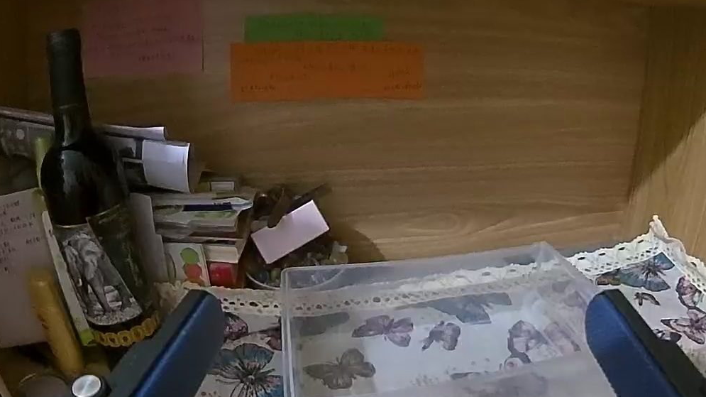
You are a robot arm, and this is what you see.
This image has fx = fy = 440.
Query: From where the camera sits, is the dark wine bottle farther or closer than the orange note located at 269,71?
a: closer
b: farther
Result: a
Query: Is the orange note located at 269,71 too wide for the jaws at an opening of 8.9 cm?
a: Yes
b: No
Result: b
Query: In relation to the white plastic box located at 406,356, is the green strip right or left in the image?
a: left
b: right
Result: a
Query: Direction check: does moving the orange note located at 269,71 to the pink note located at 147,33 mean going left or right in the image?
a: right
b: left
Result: b
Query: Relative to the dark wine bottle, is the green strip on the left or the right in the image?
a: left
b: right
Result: b
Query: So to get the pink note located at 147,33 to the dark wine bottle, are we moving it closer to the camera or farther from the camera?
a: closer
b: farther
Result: a
